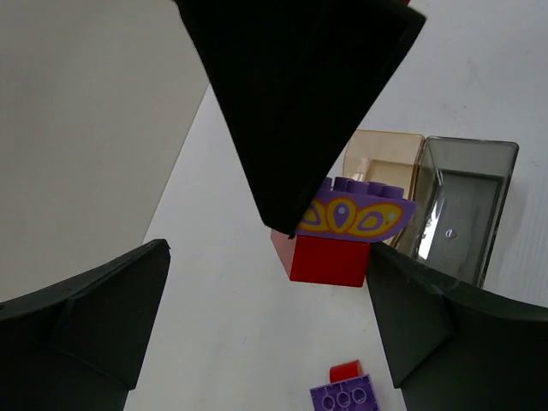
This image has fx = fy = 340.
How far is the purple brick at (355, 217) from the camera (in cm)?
13.8
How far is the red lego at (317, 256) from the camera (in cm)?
14.4
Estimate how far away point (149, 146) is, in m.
0.58
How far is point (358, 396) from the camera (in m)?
0.31
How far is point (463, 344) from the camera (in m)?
0.07
